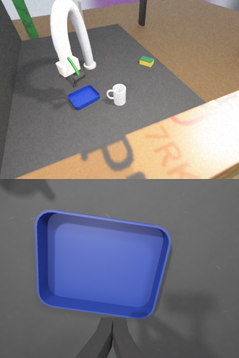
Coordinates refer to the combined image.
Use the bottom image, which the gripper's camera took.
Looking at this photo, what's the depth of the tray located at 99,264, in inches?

It's about 8 in away.

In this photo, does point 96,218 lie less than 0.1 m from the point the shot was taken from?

No

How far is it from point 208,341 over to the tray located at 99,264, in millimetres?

Somewhere around 218 mm.

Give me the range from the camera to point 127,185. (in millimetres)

179 mm from the camera.

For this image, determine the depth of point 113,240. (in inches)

The camera is 8 in from point 113,240.

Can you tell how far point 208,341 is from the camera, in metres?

I'd say 0.25 m.

